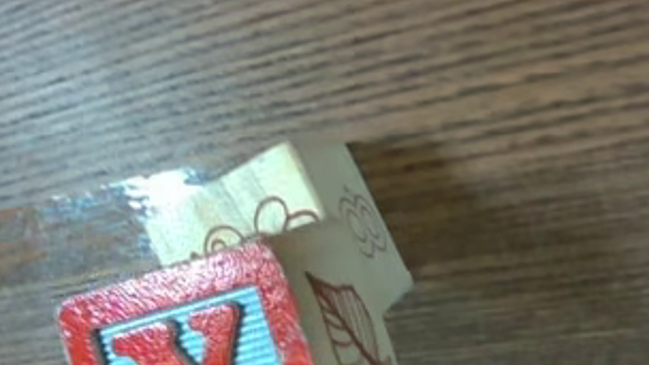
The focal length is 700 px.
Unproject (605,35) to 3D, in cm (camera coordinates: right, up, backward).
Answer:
(4.8, 2.5, -11.9)

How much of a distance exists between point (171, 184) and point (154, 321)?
0.070 metres

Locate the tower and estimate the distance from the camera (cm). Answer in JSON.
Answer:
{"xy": [242, 363], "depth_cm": 7.6}

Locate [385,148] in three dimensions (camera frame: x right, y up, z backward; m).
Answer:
(0.012, 0.006, -0.132)

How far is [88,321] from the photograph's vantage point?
0.082 m

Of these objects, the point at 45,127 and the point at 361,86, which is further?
the point at 45,127

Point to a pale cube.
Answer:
[310,212]

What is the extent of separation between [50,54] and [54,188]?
2.9 cm

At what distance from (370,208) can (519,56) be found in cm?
3.8

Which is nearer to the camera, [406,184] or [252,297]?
[252,297]

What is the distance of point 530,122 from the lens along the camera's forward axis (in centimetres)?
12.3

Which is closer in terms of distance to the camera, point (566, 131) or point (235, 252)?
point (235, 252)

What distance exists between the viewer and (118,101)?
0.489 feet

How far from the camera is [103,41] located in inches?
5.89

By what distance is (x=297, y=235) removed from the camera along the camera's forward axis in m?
0.084

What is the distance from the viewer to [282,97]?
13.8cm

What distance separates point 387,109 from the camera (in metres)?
0.131

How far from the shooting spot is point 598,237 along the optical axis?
120 mm

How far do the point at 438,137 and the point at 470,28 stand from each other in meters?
0.020
